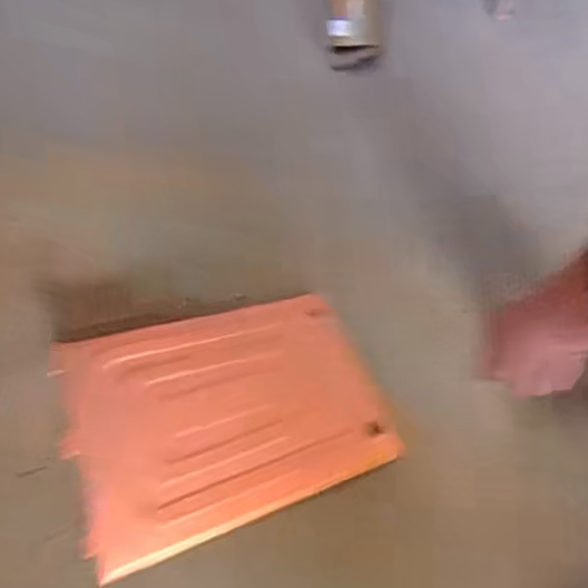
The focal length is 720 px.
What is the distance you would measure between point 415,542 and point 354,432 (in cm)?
13.4

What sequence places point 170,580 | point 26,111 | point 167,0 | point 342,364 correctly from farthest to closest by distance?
point 167,0 > point 26,111 > point 342,364 > point 170,580

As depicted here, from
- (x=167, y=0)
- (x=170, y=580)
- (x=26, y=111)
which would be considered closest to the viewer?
(x=170, y=580)

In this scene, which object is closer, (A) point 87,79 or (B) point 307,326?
(B) point 307,326

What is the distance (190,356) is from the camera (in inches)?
32.85

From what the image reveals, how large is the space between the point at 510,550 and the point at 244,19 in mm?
1208

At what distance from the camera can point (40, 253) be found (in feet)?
3.305

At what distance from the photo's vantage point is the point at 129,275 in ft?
3.434

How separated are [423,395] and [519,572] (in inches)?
8.36

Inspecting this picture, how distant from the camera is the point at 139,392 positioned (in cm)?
79.4

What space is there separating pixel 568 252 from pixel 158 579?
29.22 inches

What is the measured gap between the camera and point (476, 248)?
107.9 cm

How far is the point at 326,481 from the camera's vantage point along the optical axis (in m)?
0.768

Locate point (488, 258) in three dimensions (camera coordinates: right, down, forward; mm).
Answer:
(295, -53, 1083)

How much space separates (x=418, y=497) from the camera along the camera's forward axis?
2.581 ft

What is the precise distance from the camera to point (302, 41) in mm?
1577

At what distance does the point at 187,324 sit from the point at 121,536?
0.858 ft

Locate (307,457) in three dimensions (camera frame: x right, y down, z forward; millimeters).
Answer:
(15, 176, 775)

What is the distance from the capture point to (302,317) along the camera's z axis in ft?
2.878

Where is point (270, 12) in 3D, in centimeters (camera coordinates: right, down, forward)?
(-5.1, -60.4, 154.9)

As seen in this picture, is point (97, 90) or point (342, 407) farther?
point (97, 90)

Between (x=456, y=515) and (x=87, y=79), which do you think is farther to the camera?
(x=87, y=79)

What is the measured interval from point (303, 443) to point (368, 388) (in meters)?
0.099
